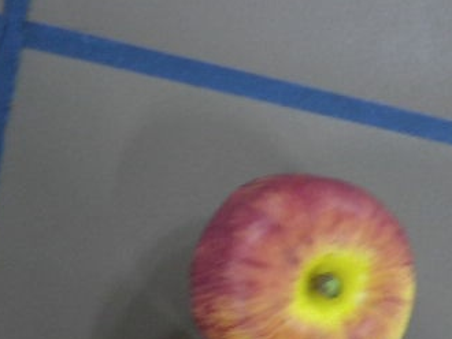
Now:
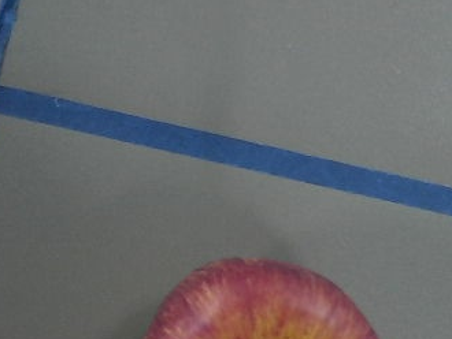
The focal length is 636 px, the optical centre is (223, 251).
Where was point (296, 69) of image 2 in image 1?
[300, 10]
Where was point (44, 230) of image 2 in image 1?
[80, 160]
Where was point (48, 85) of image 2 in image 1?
[75, 22]
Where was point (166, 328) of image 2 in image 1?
[235, 232]
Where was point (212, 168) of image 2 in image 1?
[231, 101]
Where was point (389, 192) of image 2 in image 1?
[381, 121]
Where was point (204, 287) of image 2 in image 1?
[268, 195]
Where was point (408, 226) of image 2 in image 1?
[398, 150]
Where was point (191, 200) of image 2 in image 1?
[213, 130]
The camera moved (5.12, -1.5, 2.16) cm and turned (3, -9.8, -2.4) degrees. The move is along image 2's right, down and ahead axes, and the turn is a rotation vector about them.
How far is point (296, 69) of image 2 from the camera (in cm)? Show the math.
Match in image 1: (300, 10)
Lens distortion: small
Without the rotation = (300, 10) rotated by (-3, 9.8, 2.4) degrees = (421, 45)
Shift in x = 421 - 296 = 125 px
Pixels from centre = 421 - 223 = 198 px
Depth = (focal length * move right - pixels from centre * move ahead) / shift = (636 * 5.12 - 198 * 2.16) / 125 = (3256.32 - 427.68) / 125 = 2828.64 / 125 = 22.6 cm
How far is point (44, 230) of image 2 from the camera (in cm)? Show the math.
Match in image 1: (80, 160)
Lens distortion: small
Without the rotation = (80, 160) rotated by (-3, 9.8, 2.4) degrees = (195, 192)
Shift in x = 195 - 44 = 151 px
Pixels from centre = 195 - 223 = -28 px
Depth = (focal length * move right - pixels from centre * move ahead) / shift = (636 * 5.12 - (-28) * 2.16) / 151 = (3256.32 - (-60.48)) / 151 = 3316.8 / 151 = 22.0 cm
